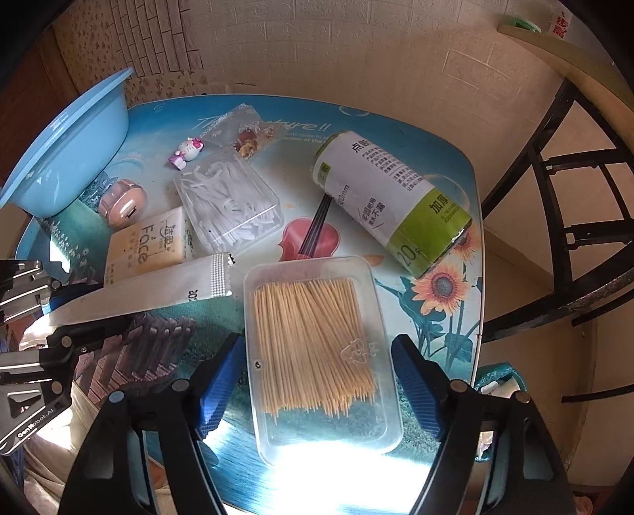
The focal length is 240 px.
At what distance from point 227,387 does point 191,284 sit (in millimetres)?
47

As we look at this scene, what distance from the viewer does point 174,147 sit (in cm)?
20.1

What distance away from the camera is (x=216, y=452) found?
0.097 m

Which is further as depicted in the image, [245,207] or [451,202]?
[245,207]

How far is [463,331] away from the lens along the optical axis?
0.130 meters

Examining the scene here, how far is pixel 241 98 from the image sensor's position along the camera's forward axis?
0.246 metres

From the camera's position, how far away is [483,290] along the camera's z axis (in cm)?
14.2

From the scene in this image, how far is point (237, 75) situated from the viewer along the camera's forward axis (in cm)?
60.1

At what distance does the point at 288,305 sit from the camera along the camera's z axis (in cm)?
12.8

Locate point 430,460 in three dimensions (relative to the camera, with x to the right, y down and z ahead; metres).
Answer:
(0.065, 0.108, 0.096)

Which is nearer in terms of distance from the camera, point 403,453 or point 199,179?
point 403,453

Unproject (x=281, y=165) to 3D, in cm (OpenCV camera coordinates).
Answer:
(-3.0, -8.7, 18.4)

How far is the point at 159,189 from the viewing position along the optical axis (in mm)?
173

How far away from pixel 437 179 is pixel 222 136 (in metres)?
0.192

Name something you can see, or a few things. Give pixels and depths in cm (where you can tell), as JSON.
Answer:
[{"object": "blue basin", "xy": [67, 142]}, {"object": "clear toothpick box", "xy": [317, 348]}, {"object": "pink earbud case", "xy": [122, 202], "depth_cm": 13.5}, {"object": "clear snack bag", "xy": [245, 131]}]

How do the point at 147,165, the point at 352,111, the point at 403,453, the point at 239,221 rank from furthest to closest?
the point at 352,111 > the point at 147,165 > the point at 239,221 > the point at 403,453

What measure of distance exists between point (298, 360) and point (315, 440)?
45 millimetres

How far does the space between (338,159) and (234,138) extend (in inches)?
4.15
